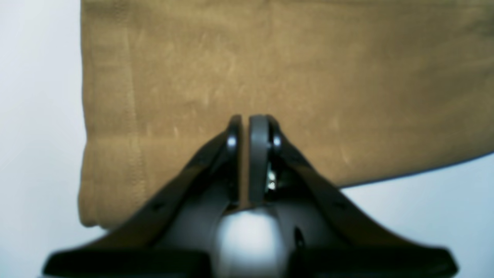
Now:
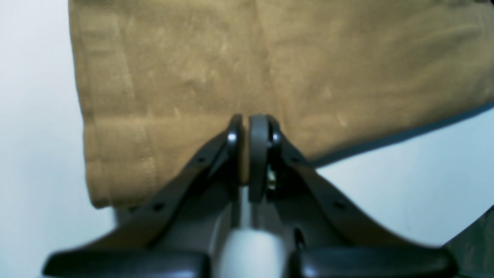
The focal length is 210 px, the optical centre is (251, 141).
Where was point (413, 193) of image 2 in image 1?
out of view
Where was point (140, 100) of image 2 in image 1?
moved
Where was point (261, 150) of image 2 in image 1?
moved
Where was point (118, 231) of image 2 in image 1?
on the gripper
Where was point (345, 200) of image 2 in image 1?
on the gripper
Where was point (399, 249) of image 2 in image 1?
on the gripper
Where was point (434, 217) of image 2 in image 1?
out of view
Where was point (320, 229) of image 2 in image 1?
on the gripper
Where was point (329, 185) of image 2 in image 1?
on the gripper
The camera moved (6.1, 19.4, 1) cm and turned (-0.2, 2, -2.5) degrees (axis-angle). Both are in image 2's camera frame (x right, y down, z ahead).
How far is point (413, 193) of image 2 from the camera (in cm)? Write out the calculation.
Match in image 1: out of view, so can't triangulate
Depth ≈ 14.7 cm
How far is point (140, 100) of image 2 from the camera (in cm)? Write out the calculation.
Match in image 1: it moved, so can't triangulate
Depth ≈ 11.8 cm
